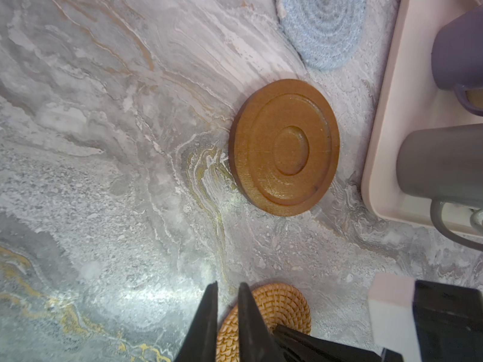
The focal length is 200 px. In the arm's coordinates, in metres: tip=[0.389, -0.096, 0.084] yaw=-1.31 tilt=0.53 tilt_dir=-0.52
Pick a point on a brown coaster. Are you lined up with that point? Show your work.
Brown coaster: at (283, 141)
Going straight down, the gripper lands at: (191, 237)
Error right in the image ≈ 0.080 m
Error up in the image ≈ 0.071 m
Image right, in the arm's axes = (cos(yaw), sin(yaw)) = (cos(-1.31), sin(-1.31)) = (0.258, -0.966)
Image up, in the arm's axes = (-sin(yaw), cos(yaw)) = (0.966, 0.258)
Move = error right × image right + error up × image up = 0.080 × (0.258, -0.966) + 0.071 × (0.966, 0.258) = (0.089, -0.059) m
Target = tip + move = (0.389, -0.096) + (0.089, -0.059) = (0.478, -0.155) m
Distance to move = √(0.089² + (-0.059)²) = 0.107 m
Lined up (within 0.02 m)? 0.107 ≥ 0.02, so no
